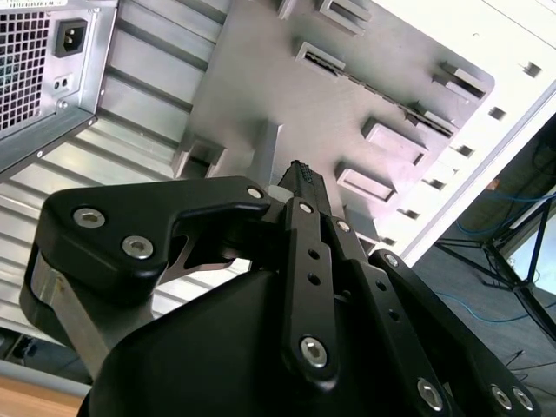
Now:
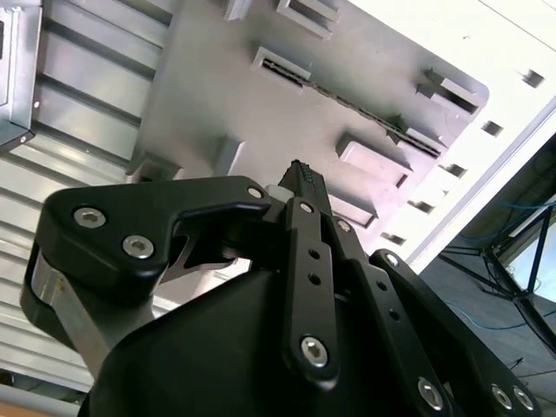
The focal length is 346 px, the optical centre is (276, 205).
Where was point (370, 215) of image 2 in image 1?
[390, 190]
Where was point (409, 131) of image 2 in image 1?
[427, 114]
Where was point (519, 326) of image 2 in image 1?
[520, 318]
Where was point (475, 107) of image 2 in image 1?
[483, 93]
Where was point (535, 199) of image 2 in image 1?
[535, 192]
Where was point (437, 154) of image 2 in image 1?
[450, 134]
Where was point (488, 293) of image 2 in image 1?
[489, 285]
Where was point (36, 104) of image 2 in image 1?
[102, 92]
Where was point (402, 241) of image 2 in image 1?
[416, 215]
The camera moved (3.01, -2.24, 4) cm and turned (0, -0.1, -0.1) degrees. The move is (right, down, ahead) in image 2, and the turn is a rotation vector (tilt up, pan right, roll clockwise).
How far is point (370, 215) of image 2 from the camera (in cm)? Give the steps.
In image 1: (390, 190)
Lens distortion: small
Without the rotation = (390, 190) rotated by (0, 0.1, 0.1) degrees = (391, 190)
Disparity in y = 190 - 215 = -25 px
Pixels from centre = 190 - 205 = -15 px
Depth = (focal length * move down - pixels from centre * move ahead) / disparity = (346 * (-2.24) - (-15) * 4) / (-25) = (-775.04 - (-60)) / (-25) = -715.04 / (-25) = 28.6 cm
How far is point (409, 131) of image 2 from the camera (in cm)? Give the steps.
In image 1: (427, 114)
Lens distortion: small
Without the rotation = (427, 114) rotated by (0, 0.1, 0.1) degrees = (428, 114)
Disparity in x = 428 - 409 = 19 px
Pixels from centre = 428 - 276 = 152 px
Depth = (focal length * move right - pixels from centre * move ahead) / disparity = (346 * 3.01 - 152 * 4) / 19 = (1041.46 - 608) / 19 = 433.46 / 19 = 22.8 cm
